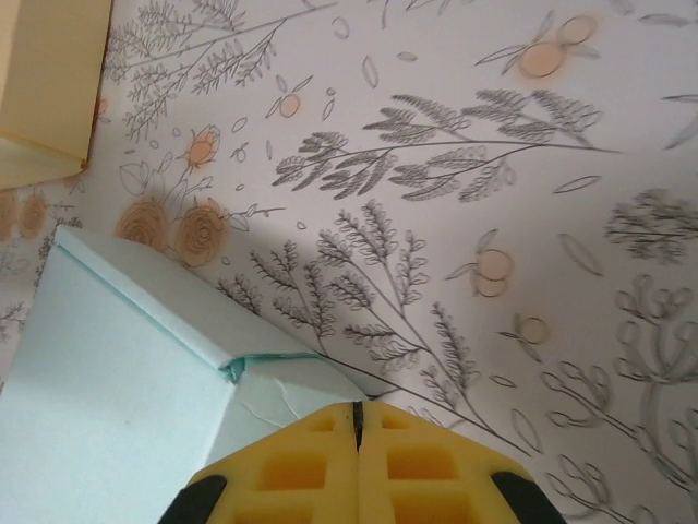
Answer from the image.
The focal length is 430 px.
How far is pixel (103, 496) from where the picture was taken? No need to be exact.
12 cm
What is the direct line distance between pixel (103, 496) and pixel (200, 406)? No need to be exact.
5 cm
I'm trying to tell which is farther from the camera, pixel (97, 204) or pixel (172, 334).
pixel (97, 204)
